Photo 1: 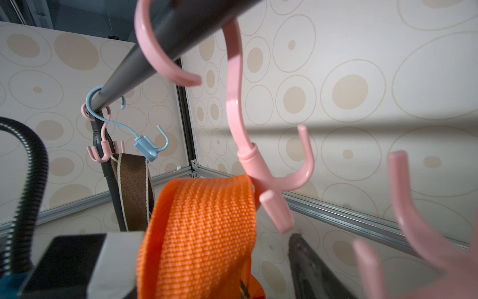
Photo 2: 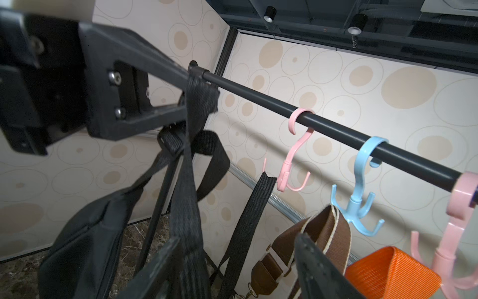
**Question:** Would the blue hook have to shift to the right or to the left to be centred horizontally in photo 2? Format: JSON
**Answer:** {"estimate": "left"}

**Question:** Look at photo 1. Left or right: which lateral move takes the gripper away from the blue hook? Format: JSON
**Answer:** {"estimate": "right"}

